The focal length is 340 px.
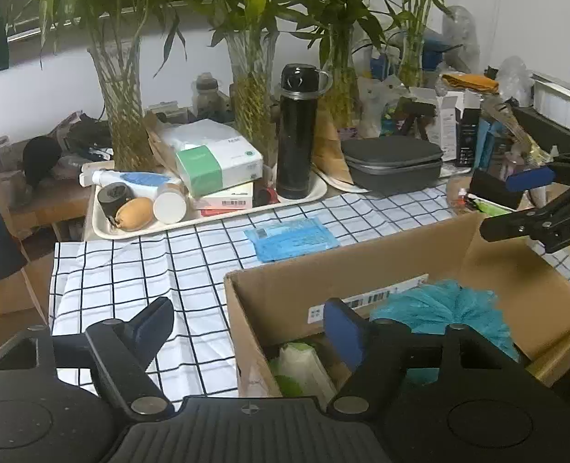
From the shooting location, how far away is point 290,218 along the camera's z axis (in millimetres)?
580

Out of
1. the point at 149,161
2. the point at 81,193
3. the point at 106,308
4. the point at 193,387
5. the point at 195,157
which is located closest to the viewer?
the point at 193,387

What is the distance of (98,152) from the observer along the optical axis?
75.4 centimetres

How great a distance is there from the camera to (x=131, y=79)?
0.538 meters

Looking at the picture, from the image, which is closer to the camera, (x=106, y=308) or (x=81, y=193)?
(x=106, y=308)

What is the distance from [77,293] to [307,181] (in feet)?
1.425

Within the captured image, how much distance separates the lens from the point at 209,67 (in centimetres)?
106.4

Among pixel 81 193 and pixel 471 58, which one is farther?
pixel 471 58

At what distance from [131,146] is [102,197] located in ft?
0.435

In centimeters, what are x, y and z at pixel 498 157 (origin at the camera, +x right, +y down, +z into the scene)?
(50.2, -16.7, 66.8)

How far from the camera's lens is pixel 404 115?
0.762m

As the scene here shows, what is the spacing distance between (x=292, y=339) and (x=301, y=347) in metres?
0.023

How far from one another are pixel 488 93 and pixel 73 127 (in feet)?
3.879

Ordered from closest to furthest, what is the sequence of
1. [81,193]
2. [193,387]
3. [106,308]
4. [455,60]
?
[193,387] → [106,308] → [81,193] → [455,60]

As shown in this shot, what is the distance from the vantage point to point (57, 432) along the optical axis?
0.043m

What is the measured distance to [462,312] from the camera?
0.748 ft

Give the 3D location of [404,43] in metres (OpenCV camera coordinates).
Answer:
(0.333, -0.495, 0.771)

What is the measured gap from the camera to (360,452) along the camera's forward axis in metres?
0.050

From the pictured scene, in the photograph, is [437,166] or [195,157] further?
[437,166]

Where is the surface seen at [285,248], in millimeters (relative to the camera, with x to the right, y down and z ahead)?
(1, 24, 495)

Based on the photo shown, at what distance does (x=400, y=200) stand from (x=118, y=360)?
25.17 inches

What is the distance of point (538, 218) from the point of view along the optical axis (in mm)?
187

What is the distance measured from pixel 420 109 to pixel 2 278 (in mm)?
955
